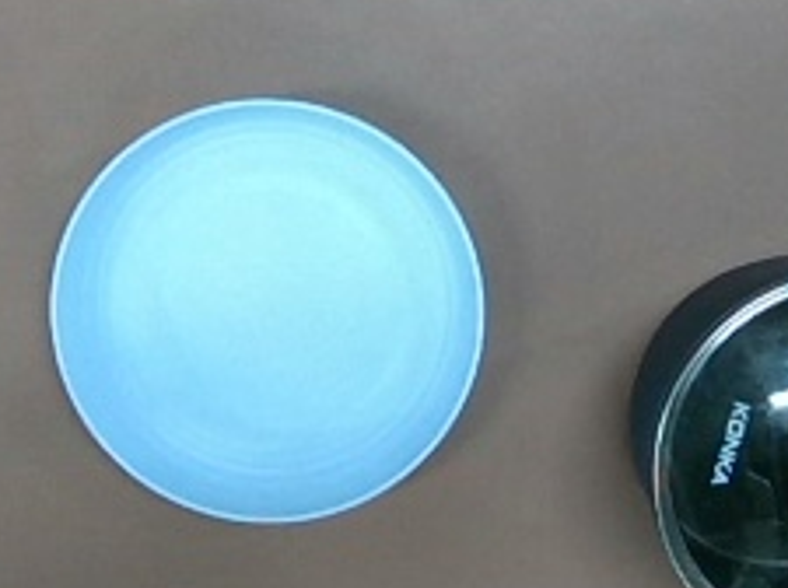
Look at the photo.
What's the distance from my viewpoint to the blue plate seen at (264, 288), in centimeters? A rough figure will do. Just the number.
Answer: 63
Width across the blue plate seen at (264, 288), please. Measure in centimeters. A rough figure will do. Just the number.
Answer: 20
